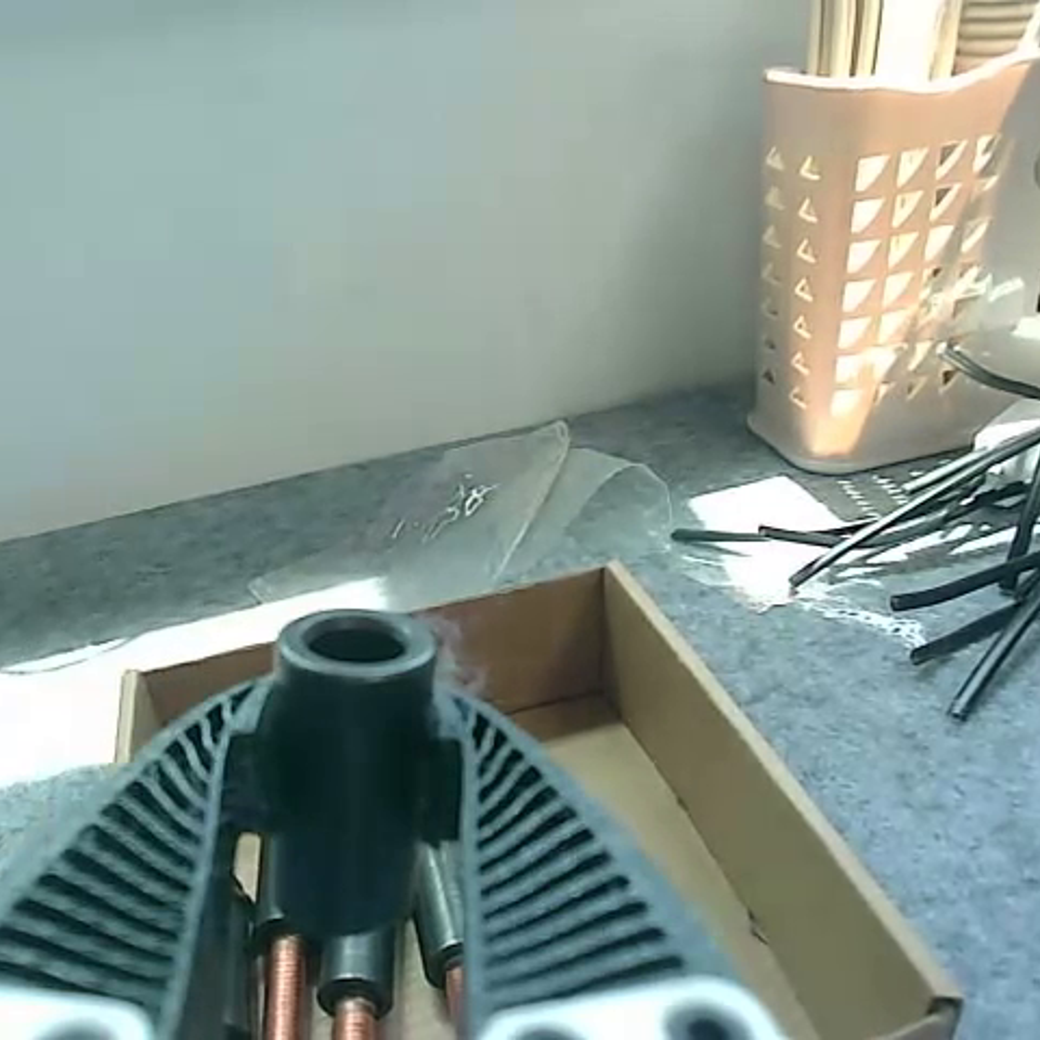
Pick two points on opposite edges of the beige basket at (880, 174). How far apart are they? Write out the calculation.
Physical size ≈ 15.5 cm
Opposite edges: (885, 461), (904, 89)
Size in pixels = √((904 − 885)² + (461 − 89)²) = 372 px
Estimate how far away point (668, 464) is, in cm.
45.6
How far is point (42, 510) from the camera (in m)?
0.473
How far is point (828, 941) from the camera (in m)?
0.209
